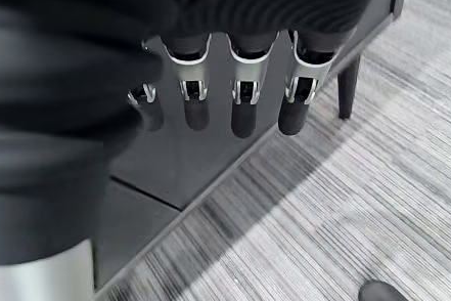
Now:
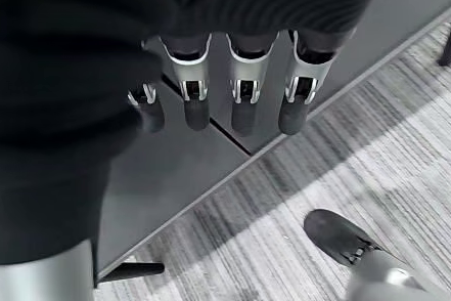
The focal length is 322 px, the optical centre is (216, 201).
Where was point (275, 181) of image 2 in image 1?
[220, 228]
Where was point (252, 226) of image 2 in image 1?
[204, 274]
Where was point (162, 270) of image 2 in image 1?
out of view
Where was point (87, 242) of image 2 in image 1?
on the gripper
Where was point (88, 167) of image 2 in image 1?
on the gripper
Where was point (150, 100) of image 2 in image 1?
on the gripper
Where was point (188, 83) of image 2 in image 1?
on the gripper
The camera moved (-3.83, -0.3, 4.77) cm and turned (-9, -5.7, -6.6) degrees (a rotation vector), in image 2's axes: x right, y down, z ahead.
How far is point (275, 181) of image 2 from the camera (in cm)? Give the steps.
In image 1: (220, 228)
Lens distortion: small
With the camera's turn undone = (220, 228) rotated by (9, 5.7, 6.6) degrees = (252, 180)
Disparity in x = 252 - 275 = -23 px
Pixels from centre = 252 - 216 = 36 px
Depth = (focal length · move right - pixels from centre · move ahead) / disparity = (322 · (-3.83) - 36 · 4.77) / (-23) = (-1233.26 - 171.72) / (-23) = -1404.98 / (-23) = 61.1 cm
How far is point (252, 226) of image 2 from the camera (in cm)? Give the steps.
In image 1: (204, 274)
Lens distortion: small
With the camera's turn undone = (204, 274) rotated by (9, 5.7, 6.6) degrees = (231, 222)
Disparity in x = 231 - 252 = -21 px
Pixels from centre = 231 - 216 = 15 px
Depth = (focal length · move right - pixels from centre · move ahead) / disparity = (322 · (-3.83) - 15 · 4.77) / (-21) = (-1233.26 - 71.55) / (-21) = -1304.81 / (-21) = 62.1 cm
